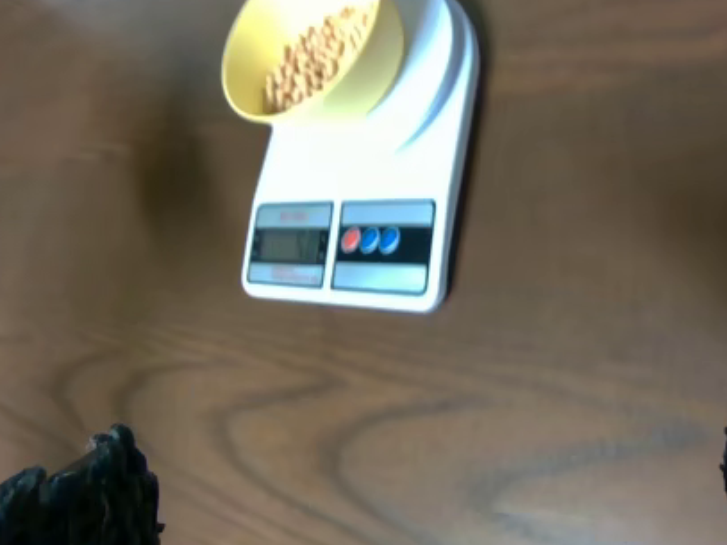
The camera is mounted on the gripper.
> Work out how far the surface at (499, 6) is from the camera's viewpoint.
The camera is 364 millimetres from the surface at (499, 6).
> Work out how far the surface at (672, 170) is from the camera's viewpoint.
The camera is 272 millimetres from the surface at (672, 170).
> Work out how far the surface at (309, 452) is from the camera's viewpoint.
The camera is 349 millimetres from the surface at (309, 452).
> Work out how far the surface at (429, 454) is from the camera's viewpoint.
The camera is 305 millimetres from the surface at (429, 454).
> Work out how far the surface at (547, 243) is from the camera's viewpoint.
The camera is 299 millimetres from the surface at (547, 243).
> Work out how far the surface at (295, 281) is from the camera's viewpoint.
The camera is 373 millimetres from the surface at (295, 281).
